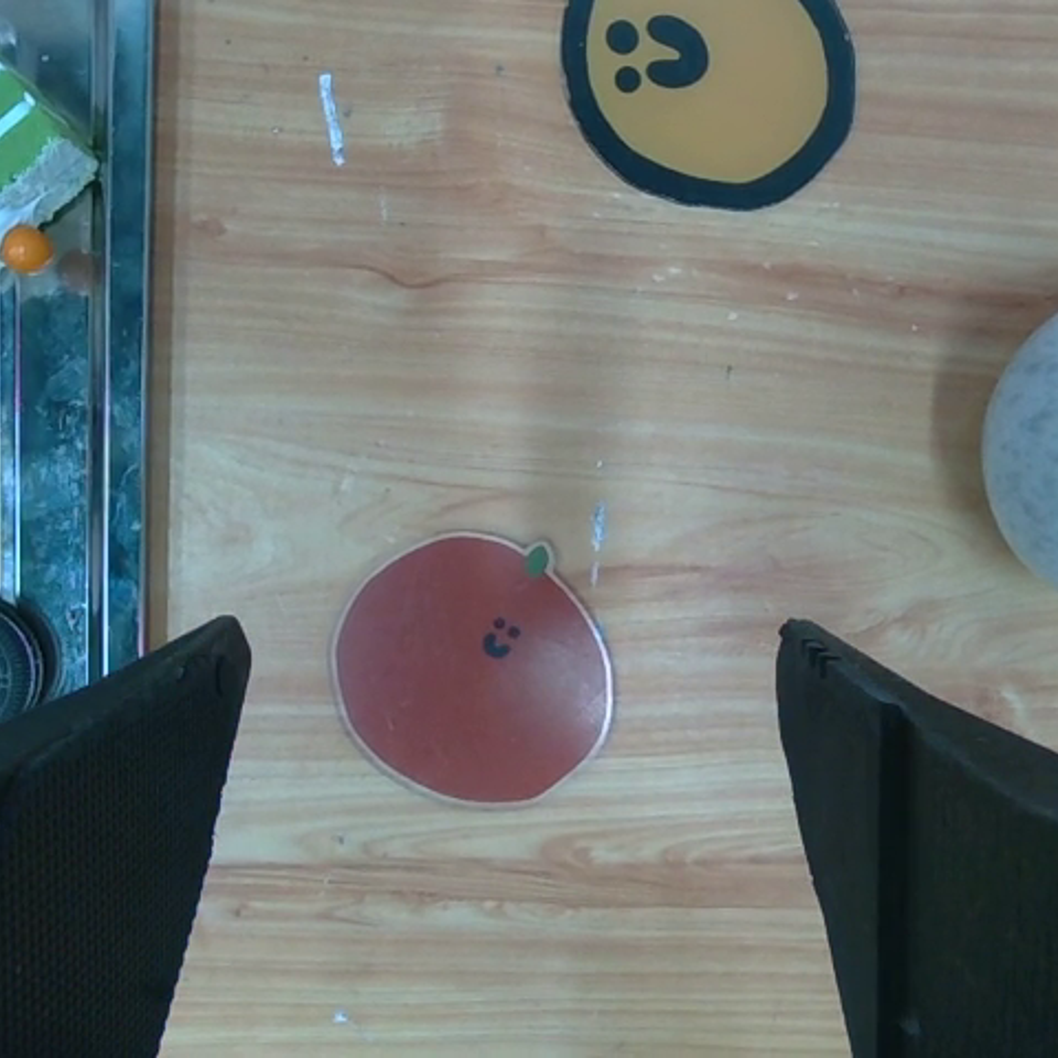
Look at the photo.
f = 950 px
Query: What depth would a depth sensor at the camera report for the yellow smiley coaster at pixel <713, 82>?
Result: 280 mm
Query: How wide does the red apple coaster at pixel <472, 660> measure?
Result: 80 mm
